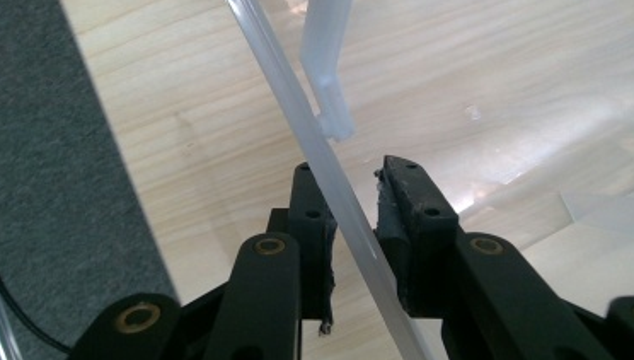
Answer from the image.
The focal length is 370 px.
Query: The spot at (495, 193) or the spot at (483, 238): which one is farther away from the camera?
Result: the spot at (495, 193)
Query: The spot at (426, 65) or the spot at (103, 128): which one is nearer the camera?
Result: the spot at (426, 65)
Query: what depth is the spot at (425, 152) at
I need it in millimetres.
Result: about 171 mm
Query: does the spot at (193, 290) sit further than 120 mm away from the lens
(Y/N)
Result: Y
